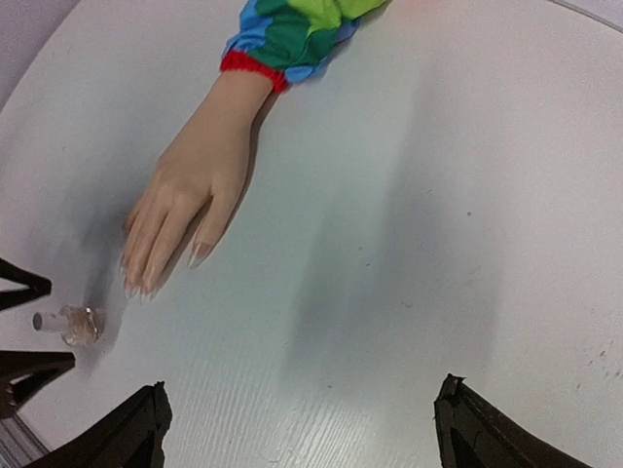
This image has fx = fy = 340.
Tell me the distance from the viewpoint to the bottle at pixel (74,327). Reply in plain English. Roughly 0.227 m from the viewpoint.
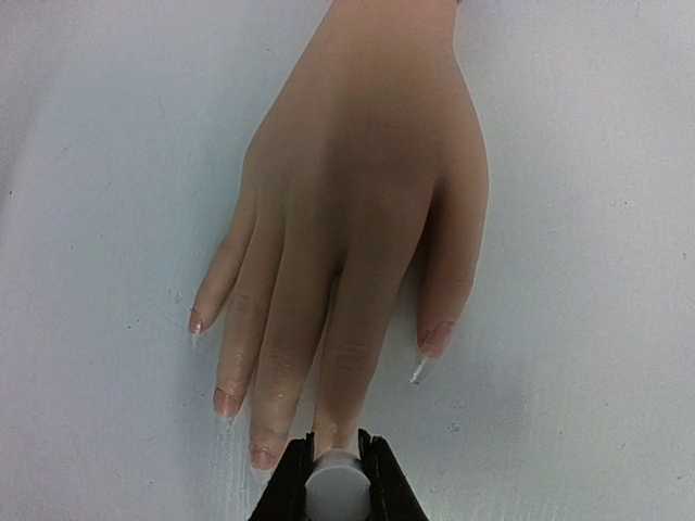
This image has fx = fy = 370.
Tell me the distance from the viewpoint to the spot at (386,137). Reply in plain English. Roughly 0.110 m from the viewpoint.
